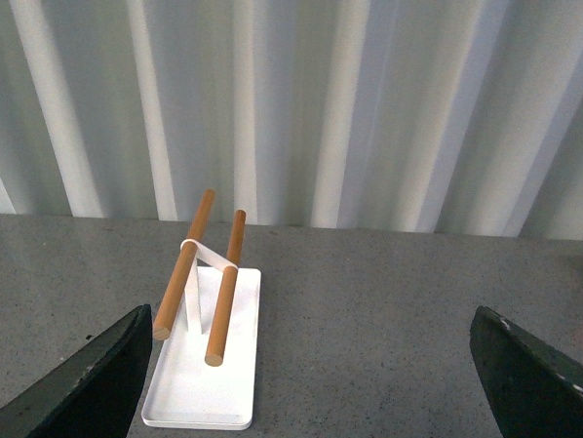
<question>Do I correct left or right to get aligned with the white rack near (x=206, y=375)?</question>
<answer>left</answer>
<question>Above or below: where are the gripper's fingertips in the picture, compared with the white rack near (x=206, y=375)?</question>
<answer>above</answer>
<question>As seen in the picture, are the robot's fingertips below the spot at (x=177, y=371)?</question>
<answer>no</answer>
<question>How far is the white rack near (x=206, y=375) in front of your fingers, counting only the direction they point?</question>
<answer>21.2 centimetres</answer>
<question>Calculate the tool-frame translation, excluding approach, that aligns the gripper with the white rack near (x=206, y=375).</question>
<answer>left 8.0 centimetres; down 26.6 centimetres</answer>
